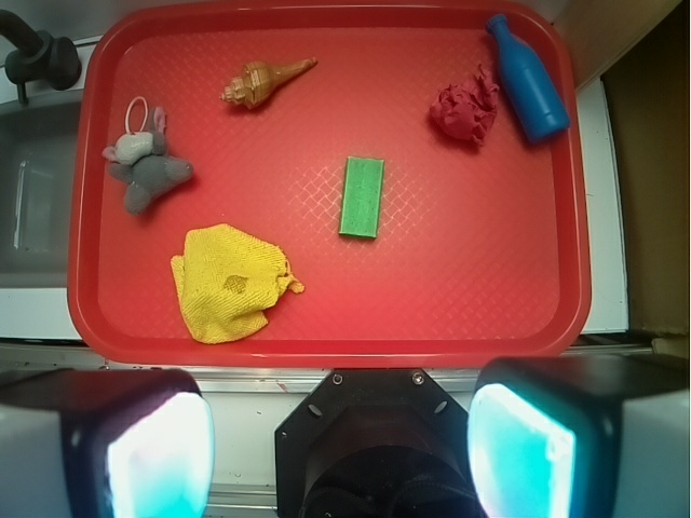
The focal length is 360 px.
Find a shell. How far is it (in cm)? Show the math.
Position in the image: (265, 81)
Opposite edges: (256, 61), (276, 89)
Size in pixels = √((276 − 256)² + (89 − 61)²) = 34 px
Actual size ≈ 2.6 cm
Distance = focal length × actual size / size in pixels = 360 × 2.6 / 34 = 27.5 cm
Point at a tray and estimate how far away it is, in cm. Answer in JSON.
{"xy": [325, 349], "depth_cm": 27.1}
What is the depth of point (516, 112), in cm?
28.7
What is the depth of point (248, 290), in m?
0.237
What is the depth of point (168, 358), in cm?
27.1
